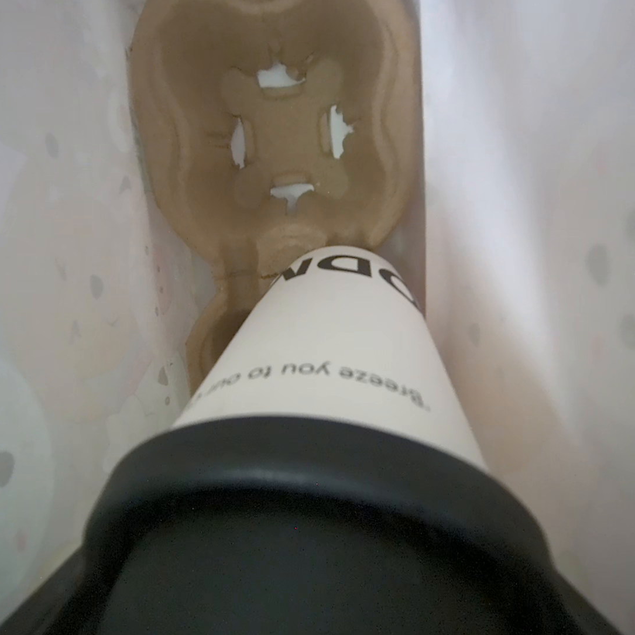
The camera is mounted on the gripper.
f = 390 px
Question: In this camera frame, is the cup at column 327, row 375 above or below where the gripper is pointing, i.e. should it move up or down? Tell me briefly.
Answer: Needs to go up.

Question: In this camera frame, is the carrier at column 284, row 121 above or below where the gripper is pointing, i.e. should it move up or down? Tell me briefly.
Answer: Needs to go up.

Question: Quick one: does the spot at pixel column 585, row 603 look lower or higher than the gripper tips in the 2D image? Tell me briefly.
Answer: The spot at pixel column 585, row 603 is lower in the 2D image.

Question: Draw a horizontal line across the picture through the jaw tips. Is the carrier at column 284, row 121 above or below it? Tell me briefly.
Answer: In the picture, the carrier at column 284, row 121 is above the jaw tips.

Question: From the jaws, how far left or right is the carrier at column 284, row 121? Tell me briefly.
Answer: 1.2 centimetres left, approximately.

